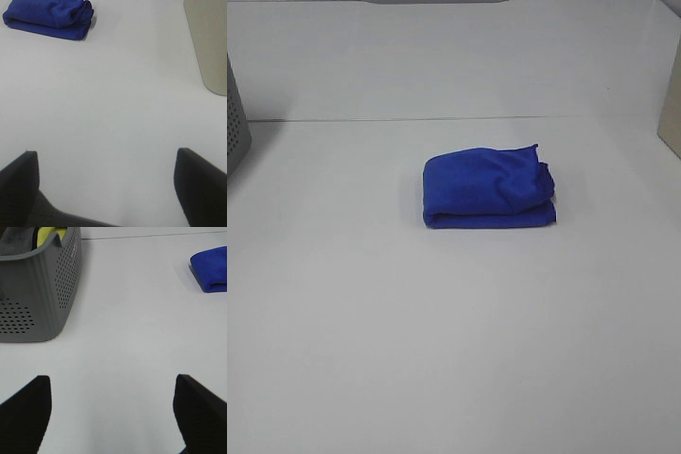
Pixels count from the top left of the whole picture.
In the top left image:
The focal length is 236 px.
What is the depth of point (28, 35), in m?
0.510
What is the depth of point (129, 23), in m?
0.536
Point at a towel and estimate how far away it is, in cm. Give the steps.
Position in the image: (49, 17)
Endpoints: (3, 20), (91, 20)
Size in pixels = 91 - 3 = 88 px
Actual size ≈ 18.1 cm
Depth = focal length * actual size / size in pixels = 236 * 18.1 / 88 = 48.5 cm
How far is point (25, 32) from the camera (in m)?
0.514
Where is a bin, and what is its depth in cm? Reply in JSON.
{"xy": [223, 45], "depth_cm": 34.3}
